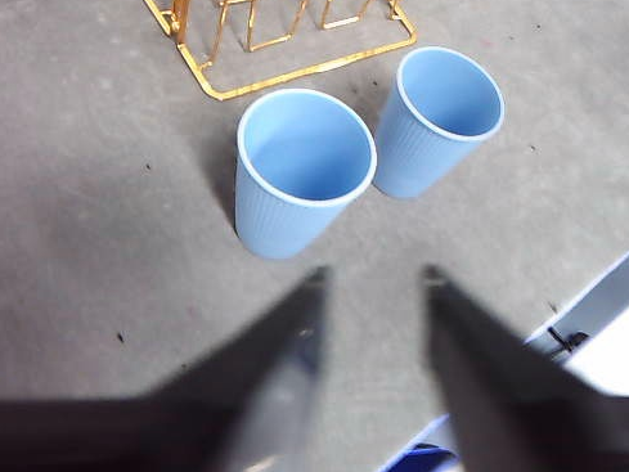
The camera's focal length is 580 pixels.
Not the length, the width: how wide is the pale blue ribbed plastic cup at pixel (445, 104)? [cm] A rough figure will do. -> 7 cm
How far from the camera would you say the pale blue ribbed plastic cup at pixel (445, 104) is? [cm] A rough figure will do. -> 46 cm
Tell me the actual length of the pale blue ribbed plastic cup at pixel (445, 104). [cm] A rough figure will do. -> 12 cm
